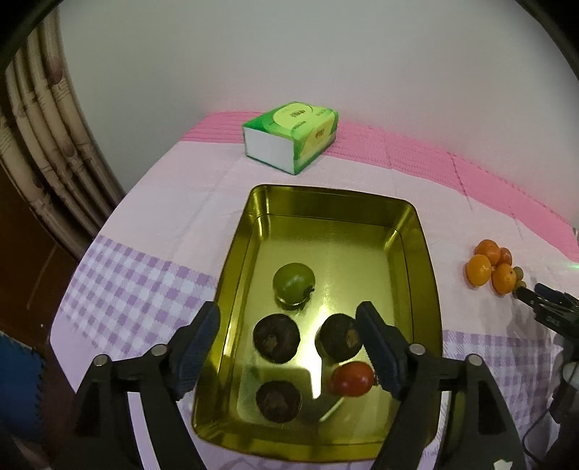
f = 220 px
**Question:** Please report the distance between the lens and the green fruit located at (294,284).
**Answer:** 17.9 centimeters

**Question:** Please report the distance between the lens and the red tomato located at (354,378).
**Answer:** 14.0 centimeters

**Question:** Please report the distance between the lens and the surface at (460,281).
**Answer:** 20.7 centimeters

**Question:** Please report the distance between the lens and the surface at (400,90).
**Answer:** 31.5 centimeters

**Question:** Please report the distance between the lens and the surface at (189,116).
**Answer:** 48.5 centimeters

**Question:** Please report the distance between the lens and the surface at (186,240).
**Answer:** 24.1 centimeters

